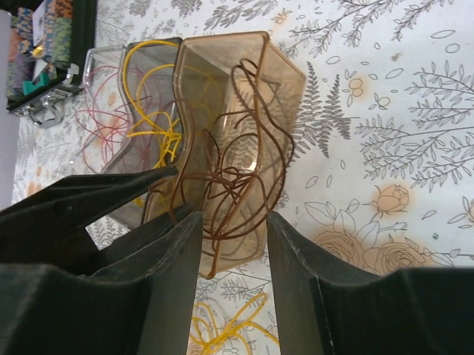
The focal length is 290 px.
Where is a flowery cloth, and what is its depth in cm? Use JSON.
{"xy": [379, 192], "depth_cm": 18.9}
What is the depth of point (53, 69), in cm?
44.8
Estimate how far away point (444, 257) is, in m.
0.166
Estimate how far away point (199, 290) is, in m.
0.280
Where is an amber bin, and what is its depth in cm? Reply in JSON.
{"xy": [204, 92], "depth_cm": 24.9}
